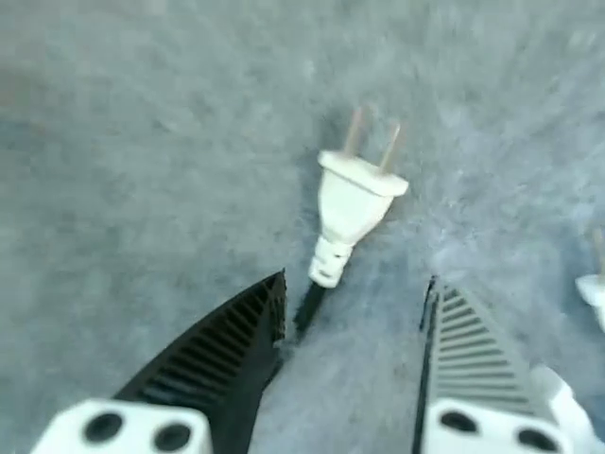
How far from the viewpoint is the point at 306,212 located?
140mm

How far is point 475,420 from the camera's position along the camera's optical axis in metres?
0.074

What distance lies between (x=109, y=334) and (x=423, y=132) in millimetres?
133

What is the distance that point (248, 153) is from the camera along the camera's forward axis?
0.141 meters

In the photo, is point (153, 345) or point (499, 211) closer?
point (499, 211)

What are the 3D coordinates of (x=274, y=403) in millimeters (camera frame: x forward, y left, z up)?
(151, 10, -62)

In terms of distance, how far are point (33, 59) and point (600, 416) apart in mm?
223

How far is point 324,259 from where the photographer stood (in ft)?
0.440

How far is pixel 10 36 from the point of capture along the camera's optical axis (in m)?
0.155

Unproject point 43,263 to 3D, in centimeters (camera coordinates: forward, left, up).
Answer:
(16.3, 9.8, -1.3)

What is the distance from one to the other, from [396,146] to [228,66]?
0.060m

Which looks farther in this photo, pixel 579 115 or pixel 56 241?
pixel 56 241

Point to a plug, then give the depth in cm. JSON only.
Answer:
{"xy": [353, 204], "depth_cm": 12.5}

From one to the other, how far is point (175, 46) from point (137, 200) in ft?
0.177

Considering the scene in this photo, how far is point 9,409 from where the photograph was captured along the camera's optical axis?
177mm

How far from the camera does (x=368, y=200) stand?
123mm

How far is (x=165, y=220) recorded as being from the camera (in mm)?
150
